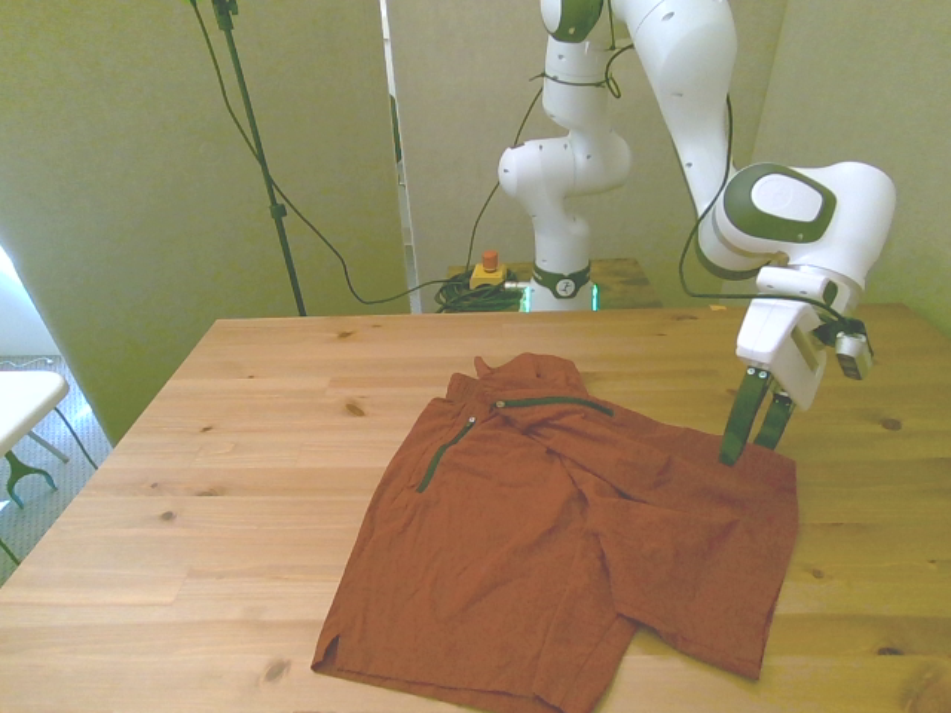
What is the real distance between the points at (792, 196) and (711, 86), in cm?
18.8
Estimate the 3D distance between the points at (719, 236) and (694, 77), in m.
0.19
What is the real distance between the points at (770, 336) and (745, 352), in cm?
2.8
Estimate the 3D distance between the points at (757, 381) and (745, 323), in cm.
6.1
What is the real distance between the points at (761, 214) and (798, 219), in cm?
3.6
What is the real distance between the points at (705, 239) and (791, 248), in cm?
11.1
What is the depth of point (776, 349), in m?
0.55
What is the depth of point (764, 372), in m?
0.58
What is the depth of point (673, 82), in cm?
69.0
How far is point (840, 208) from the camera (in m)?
0.61
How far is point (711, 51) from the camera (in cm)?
66.0
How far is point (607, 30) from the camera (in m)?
0.80
